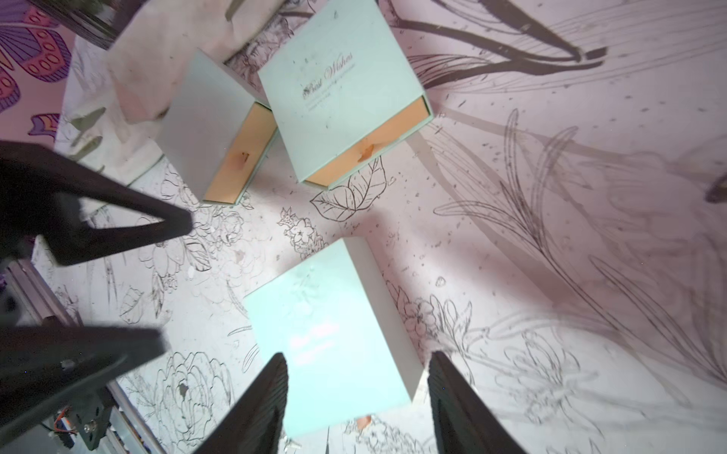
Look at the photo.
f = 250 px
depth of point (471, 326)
15.6 centimeters.
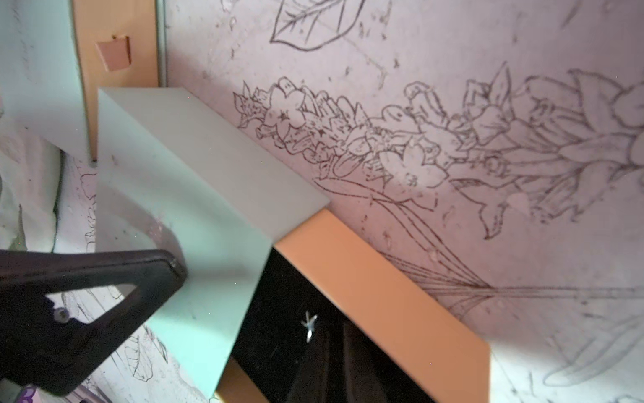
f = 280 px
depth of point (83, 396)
38.6 centimeters.
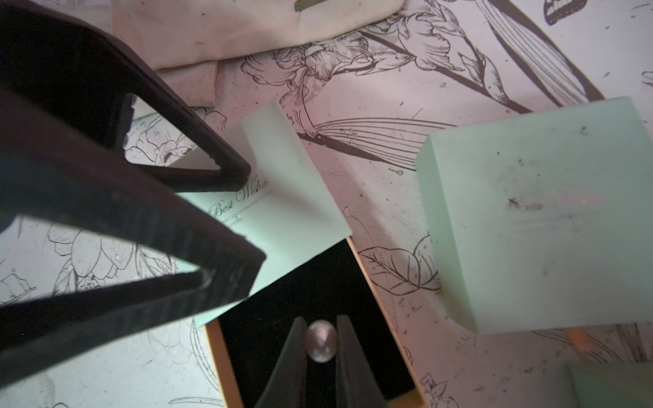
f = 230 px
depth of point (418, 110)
16.3 centimeters.
